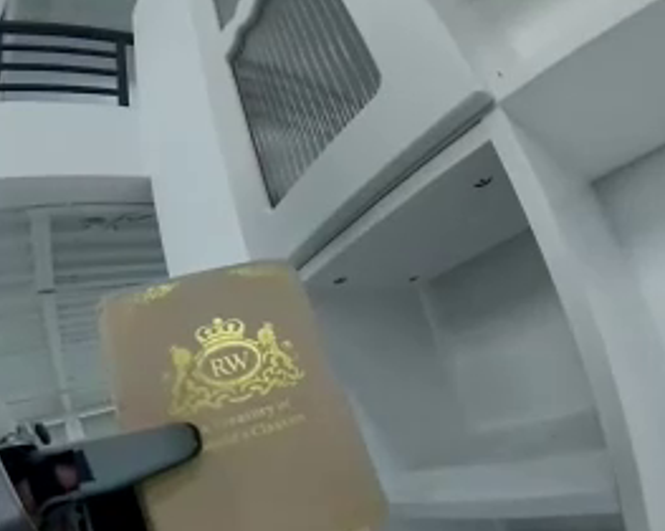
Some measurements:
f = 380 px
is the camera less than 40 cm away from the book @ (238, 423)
yes
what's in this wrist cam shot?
A gripper finger is against a tan book with a gold crest, in front of white built-in shelving and a cabinet door with a ribbed panel.
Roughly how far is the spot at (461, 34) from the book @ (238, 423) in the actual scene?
around 31.0 cm
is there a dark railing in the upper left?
Yes, with horizontal bars
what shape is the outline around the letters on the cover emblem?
Oval
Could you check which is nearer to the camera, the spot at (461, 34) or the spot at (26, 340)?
the spot at (461, 34)
